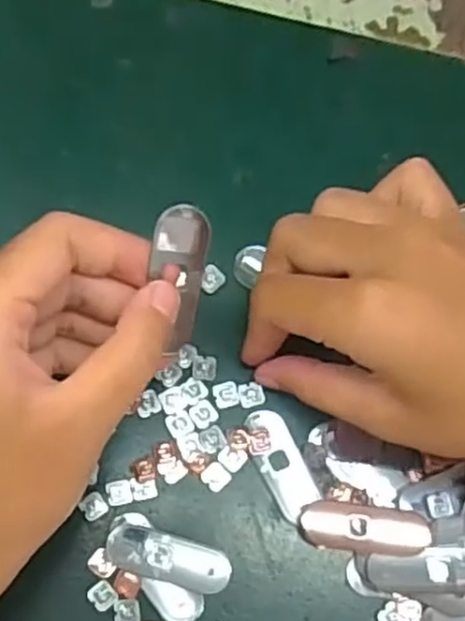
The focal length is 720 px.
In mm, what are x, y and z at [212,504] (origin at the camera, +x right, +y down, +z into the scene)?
(-8, 78, 284)

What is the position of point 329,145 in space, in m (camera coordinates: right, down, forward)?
(0.041, -0.067, 0.340)

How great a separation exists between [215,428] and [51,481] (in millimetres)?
96

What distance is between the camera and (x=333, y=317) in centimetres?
23.9

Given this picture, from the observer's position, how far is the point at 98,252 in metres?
0.233

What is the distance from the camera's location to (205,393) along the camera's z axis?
296 millimetres

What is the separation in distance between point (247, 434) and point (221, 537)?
0.141ft

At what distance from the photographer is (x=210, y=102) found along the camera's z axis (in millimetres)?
337

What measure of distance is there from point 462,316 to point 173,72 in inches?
6.93

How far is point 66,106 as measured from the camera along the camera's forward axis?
1.084 feet

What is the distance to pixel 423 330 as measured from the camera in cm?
23.0

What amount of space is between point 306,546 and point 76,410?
0.126 metres

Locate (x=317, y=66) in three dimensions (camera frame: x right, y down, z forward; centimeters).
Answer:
(3.5, -10.2, 35.2)

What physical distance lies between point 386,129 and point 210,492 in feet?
0.578

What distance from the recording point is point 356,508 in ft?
0.948

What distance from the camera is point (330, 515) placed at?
0.285 meters

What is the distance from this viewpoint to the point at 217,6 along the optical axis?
1.158 feet
